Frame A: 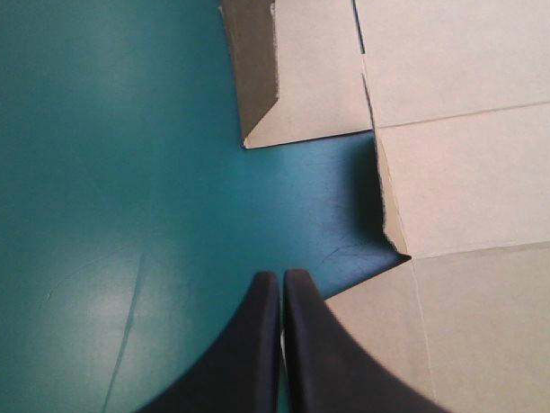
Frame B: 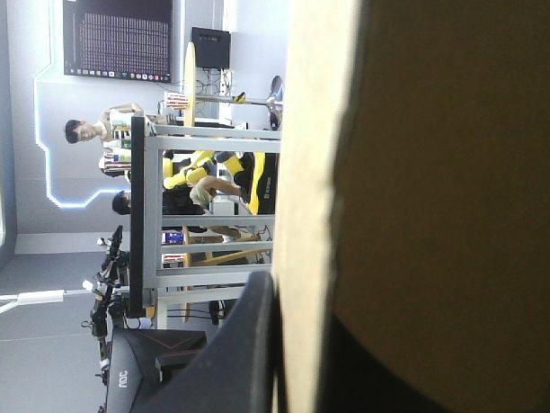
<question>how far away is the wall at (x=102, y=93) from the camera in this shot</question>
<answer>The camera is separated from the wall at (x=102, y=93) by 5.369 m.</answer>
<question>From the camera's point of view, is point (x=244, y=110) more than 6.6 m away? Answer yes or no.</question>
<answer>No</answer>
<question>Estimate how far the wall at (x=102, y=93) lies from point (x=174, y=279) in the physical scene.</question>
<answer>Measured in 3D, the distance from point (x=174, y=279) to the wall at (x=102, y=93) is 4.219 m.</answer>
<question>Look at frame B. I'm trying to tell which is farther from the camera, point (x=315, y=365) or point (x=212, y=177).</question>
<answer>Between point (x=315, y=365) and point (x=212, y=177), the greater distance from the camera belongs to point (x=212, y=177).</answer>
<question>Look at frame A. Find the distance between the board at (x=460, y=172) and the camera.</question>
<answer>From the lens, the board at (x=460, y=172) is about 0.327 m away.</answer>
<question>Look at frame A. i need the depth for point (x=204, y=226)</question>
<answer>Measured from the camera, point (x=204, y=226) is 0.338 m away.</answer>
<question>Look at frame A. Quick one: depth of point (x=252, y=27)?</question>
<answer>The distance from the camera to point (x=252, y=27) comes out to 0.284 m.</answer>
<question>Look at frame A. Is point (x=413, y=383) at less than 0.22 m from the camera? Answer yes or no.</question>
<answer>No</answer>
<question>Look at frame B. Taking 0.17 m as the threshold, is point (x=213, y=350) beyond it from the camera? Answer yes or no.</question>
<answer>No</answer>
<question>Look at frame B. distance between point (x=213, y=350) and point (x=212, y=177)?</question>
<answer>Taking depth into account, point (x=213, y=350) and point (x=212, y=177) are 3.599 m apart.</answer>
